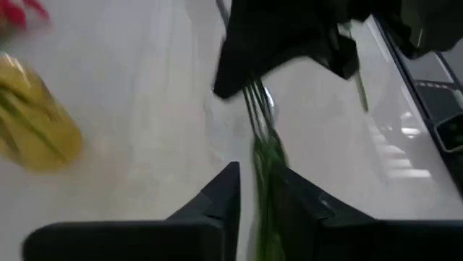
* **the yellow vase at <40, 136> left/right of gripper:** Left
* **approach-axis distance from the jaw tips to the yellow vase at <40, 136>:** 3.7 in
